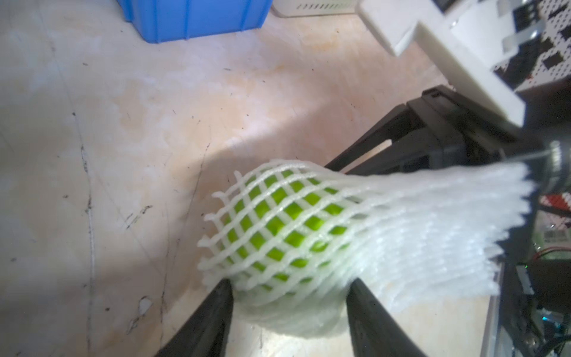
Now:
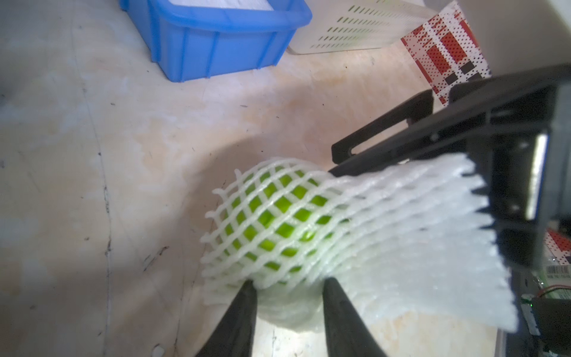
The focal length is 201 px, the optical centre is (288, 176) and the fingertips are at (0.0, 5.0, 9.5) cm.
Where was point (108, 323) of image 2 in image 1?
[93, 275]
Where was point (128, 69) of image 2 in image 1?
[99, 29]
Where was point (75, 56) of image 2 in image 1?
[40, 13]
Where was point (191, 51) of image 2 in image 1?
[167, 10]
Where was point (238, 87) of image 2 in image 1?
[221, 49]
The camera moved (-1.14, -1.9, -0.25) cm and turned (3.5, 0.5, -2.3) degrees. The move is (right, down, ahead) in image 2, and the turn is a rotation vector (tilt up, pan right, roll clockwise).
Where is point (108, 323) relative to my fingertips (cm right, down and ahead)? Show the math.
In image 1: (93, 275)
Lens distortion: small, but non-square pixels can throw off triangulation
Depth by eye ≈ 9.8 cm
Right of the camera ≈ -8.8 cm
Down from the camera ≈ 6.7 cm
Offset = (right, down, depth) - fingertips = (-8.8, 6.7, 9.8) - (0.0, 5.0, 9.5) = (-8.8, 1.7, 0.3) cm
Between the fingers? no
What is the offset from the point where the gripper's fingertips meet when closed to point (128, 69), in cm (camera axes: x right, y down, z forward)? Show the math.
In image 1: (99, 29)
Lens distortion: small
With the camera's turn undone = (99, 29) rotated by (-3.5, -0.5, 2.3) degrees = (109, 39)
Disparity in y = 39 - 69 = -30 px
Pixels from centre = 39 - 176 = -137 px
Depth = (focal length * move down - pixels from centre * move ahead) / disparity = (201 * (-1.9) - (-137) * (-0.25)) / (-30) = (-381.9 - 34.25) / (-30) = -416.15 / (-30) = 13.9 cm
Right of the camera ≈ -11.1 cm
Down from the camera ≈ -6.9 cm
Offset = (right, down, depth) - fingertips = (-11.1, -6.9, 13.9) - (0.0, 5.0, 9.5) = (-11.1, -11.9, 4.4) cm
Between the fingers? no
